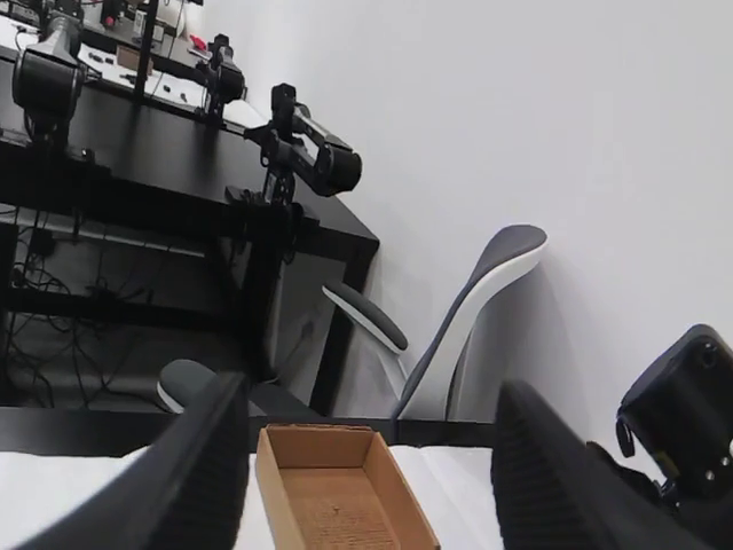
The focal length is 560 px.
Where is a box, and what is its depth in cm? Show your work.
Location: (345, 494)
Edge pixels: (260, 487), (409, 487)
Size in the image = 409 - 260 = 149 px
Physical size ≈ 12.3 cm
Distance = focal length · physical size / size in the image = 560 · 12.3 / 149 = 46.2 cm
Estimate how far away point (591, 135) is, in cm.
74.9
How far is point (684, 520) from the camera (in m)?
0.305
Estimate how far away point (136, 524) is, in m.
0.073
